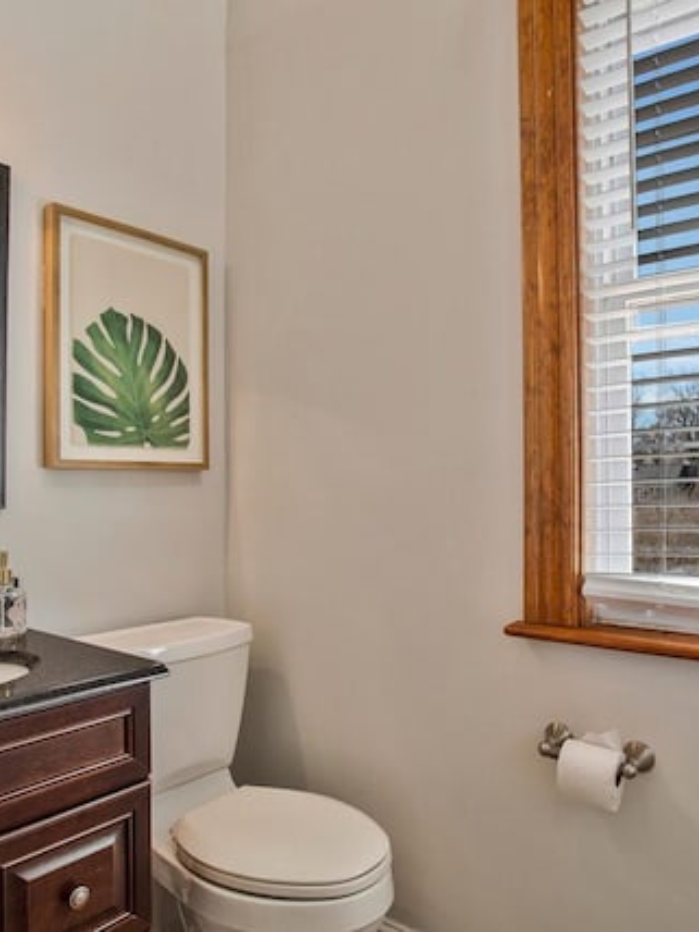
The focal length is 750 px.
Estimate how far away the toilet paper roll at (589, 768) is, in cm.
138.8
